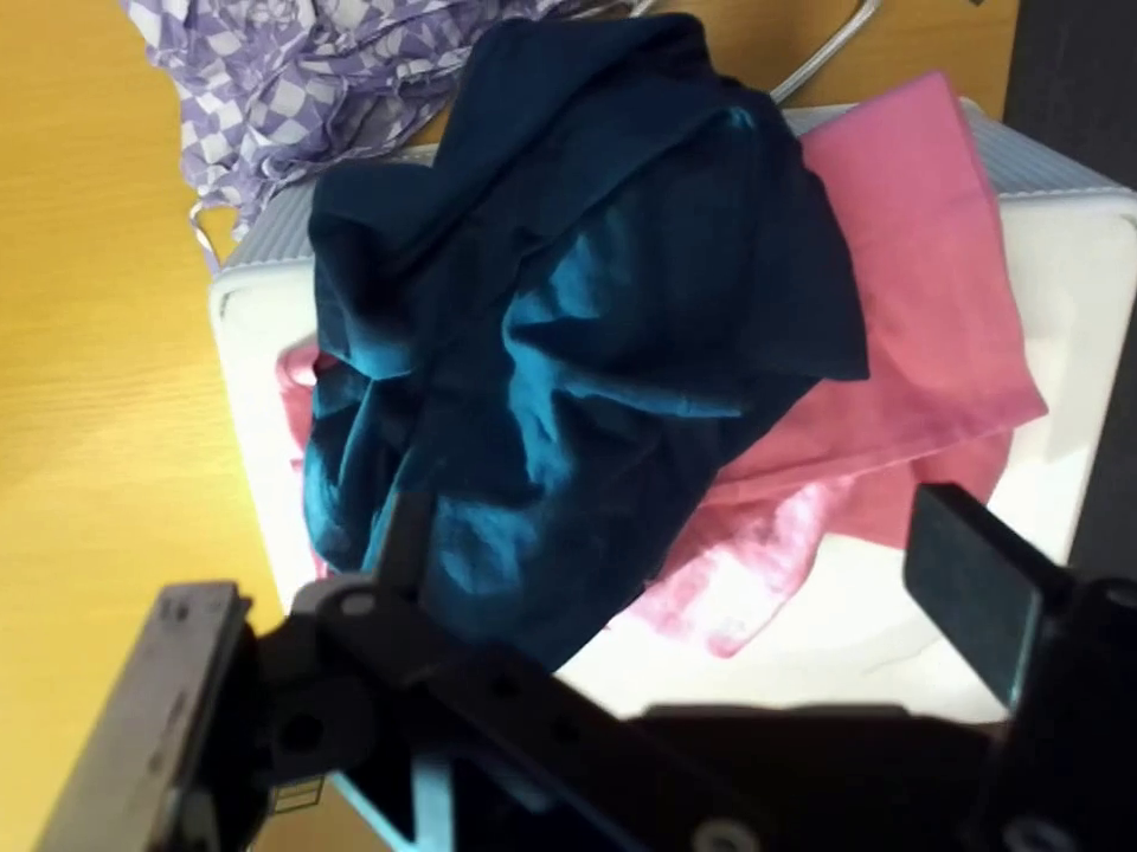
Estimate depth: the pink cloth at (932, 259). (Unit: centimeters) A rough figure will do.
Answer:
30 cm
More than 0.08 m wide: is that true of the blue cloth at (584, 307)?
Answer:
yes
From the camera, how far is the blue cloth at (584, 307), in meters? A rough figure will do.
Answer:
0.28 m
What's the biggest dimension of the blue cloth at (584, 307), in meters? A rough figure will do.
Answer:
0.22 m
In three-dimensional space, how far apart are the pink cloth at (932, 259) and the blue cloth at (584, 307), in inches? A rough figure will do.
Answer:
5 in
